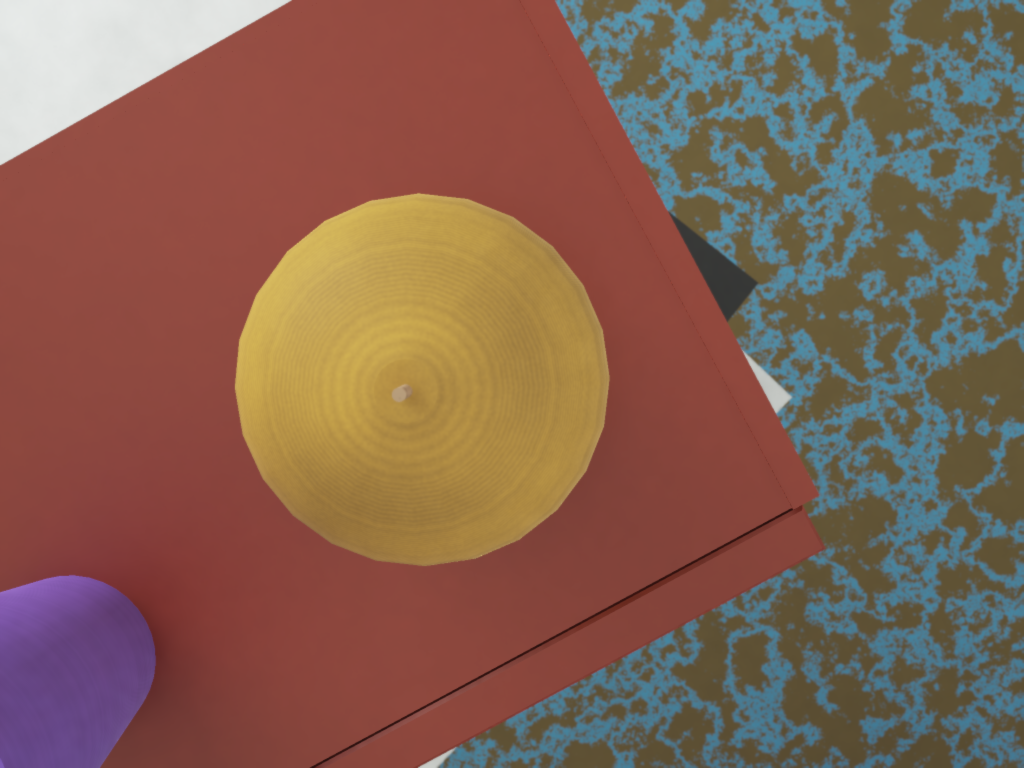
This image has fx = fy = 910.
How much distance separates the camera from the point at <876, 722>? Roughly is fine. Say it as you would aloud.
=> One thousand six hundred twenty-two millimetres.
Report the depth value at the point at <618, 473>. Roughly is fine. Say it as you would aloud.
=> Two hundred fifty-one millimetres.
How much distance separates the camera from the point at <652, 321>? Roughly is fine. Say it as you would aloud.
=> Two hundred forty-eight millimetres.
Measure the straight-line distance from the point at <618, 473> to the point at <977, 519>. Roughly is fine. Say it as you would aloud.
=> One thousand five hundred seventy-nine millimetres.
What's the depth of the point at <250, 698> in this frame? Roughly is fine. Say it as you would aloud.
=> Two hundred fifty-four millimetres.
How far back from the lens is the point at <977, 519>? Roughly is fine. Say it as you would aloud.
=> One thousand six hundred two millimetres.
